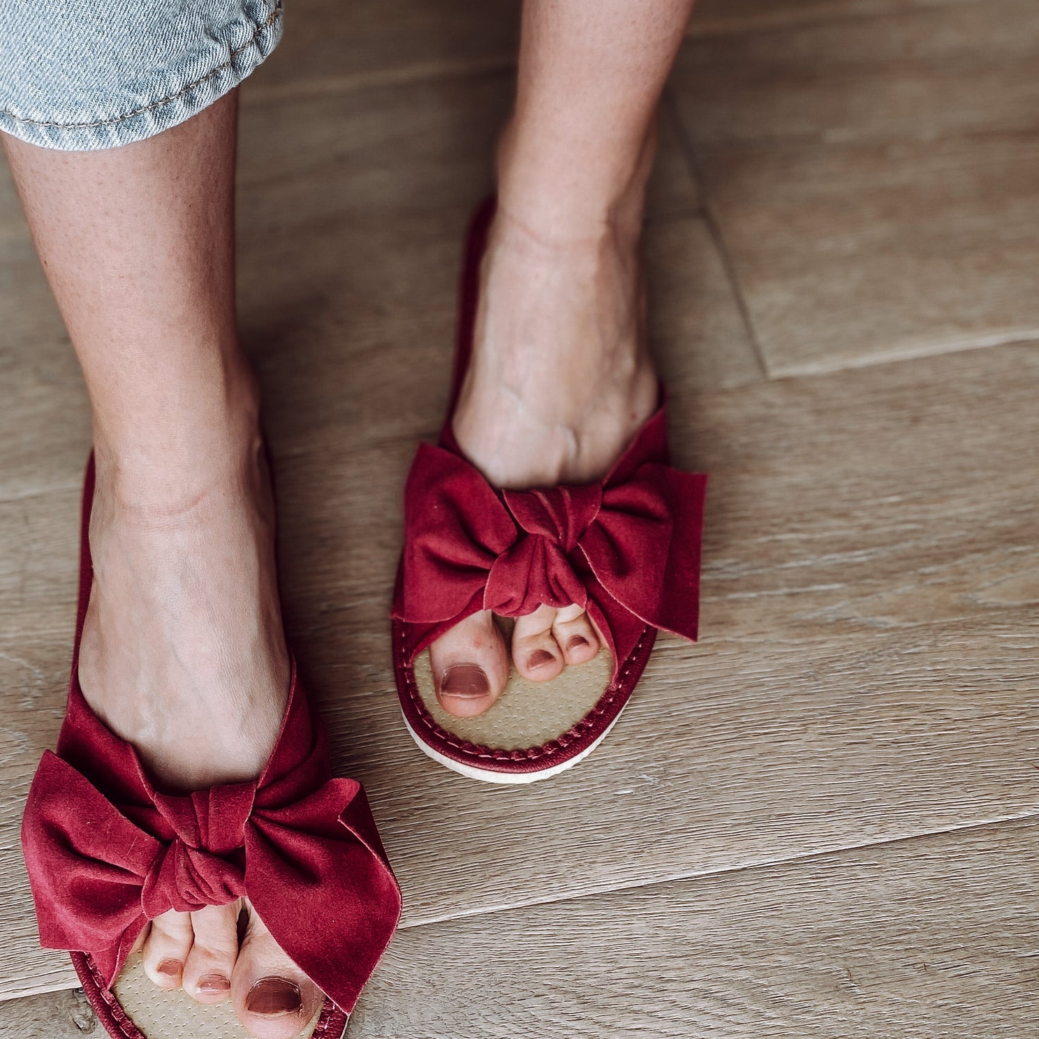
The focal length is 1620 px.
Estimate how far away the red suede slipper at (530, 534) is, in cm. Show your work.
Opposite edges: (490, 199), (428, 753)
True span across the line of sight: about 27.6 cm
Apparent span = sqrt((490 - 428)^2 + (753 - 199)^2) = 557 px
Distance from the camera = focal length * true span / apparent span = 1620 * 27.6 / 557 = 80.3 cm
